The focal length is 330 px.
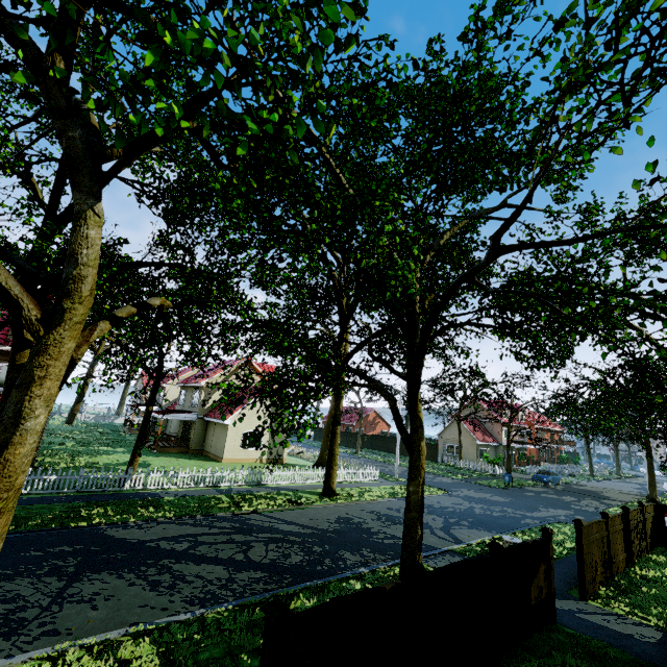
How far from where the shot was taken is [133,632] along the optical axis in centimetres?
693

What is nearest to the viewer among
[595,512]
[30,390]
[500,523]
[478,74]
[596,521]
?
[30,390]

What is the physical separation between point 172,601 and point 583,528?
39.9 ft

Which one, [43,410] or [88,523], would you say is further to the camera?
[88,523]

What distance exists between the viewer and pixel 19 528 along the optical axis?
11.2 meters

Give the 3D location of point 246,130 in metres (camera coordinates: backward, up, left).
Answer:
(-7.20, 4.38, 1.88)

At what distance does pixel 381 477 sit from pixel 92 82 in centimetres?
3085

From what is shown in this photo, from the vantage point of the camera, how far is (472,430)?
4581cm

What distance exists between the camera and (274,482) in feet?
71.0

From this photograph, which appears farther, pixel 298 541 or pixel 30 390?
pixel 298 541

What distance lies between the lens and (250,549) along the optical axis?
11609 mm

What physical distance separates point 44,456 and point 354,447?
3951 cm

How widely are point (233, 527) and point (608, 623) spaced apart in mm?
12277

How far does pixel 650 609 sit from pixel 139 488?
2063cm

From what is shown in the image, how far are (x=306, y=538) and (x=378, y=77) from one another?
14.9m

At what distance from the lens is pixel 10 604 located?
24.3ft

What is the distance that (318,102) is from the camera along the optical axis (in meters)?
2.44

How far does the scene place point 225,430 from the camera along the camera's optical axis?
2786 cm

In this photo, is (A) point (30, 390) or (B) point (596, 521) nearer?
(A) point (30, 390)

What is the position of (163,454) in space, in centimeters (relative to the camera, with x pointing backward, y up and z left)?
(-2792, -1017, 1427)

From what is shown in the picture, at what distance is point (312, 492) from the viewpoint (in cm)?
2062

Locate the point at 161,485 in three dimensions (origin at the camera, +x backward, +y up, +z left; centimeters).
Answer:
(-1766, -803, 913)

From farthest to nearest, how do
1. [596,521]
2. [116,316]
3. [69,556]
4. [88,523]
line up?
1. [88,523]
2. [596,521]
3. [69,556]
4. [116,316]
